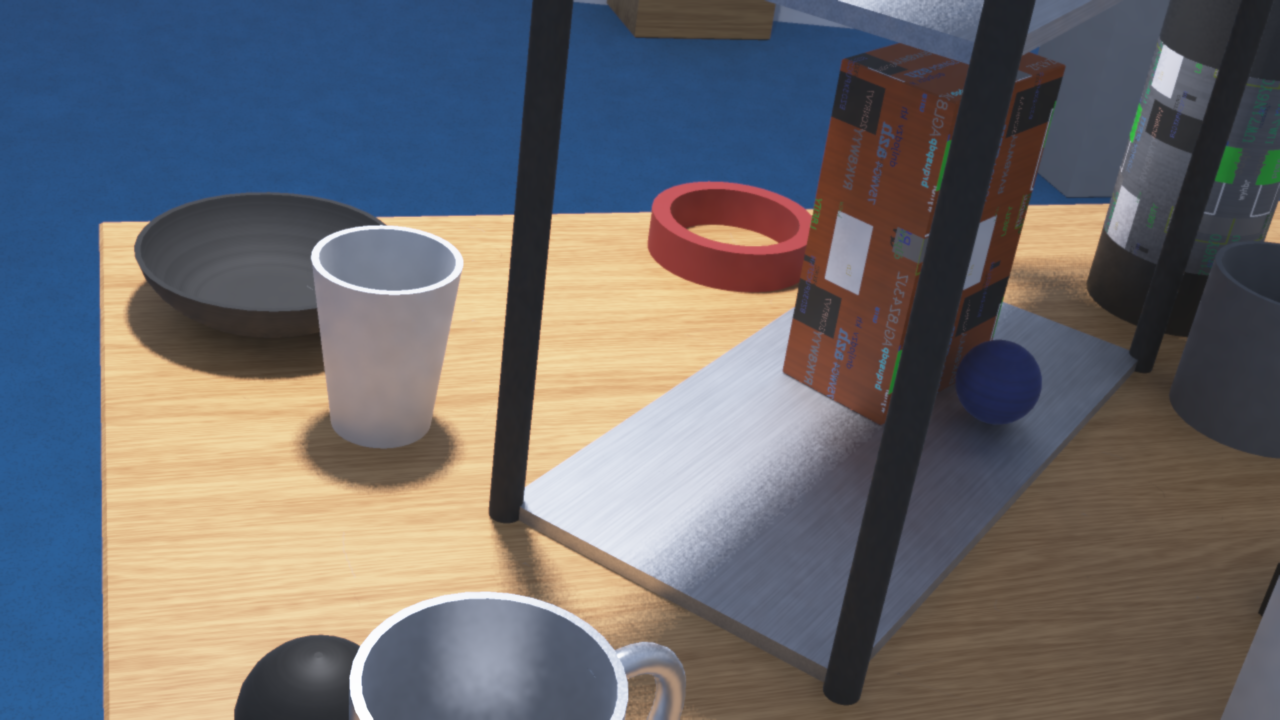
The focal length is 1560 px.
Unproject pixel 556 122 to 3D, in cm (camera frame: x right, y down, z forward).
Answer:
(-3.1, -8.7, 57.3)

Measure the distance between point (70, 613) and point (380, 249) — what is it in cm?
91.7

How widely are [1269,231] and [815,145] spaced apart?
171.2 cm

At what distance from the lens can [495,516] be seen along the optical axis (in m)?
0.66

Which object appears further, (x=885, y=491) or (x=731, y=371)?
(x=731, y=371)

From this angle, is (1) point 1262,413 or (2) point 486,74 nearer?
(1) point 1262,413

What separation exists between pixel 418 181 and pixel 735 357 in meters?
1.67

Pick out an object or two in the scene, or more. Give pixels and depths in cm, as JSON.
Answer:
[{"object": "cup", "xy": [384, 329], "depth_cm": 65.9}]

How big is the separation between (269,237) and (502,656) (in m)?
0.40

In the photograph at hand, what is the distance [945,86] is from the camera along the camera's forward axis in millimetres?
686

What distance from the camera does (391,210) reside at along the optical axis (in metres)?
2.30

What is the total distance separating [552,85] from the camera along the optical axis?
1.850 ft

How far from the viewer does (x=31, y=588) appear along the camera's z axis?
149.1 cm

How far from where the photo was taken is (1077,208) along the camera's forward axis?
103.8 centimetres

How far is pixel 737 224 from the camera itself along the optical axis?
946 millimetres

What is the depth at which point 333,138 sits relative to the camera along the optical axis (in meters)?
2.50

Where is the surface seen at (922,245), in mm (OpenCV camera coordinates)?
(128, -52, 704)

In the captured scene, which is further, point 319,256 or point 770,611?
point 319,256
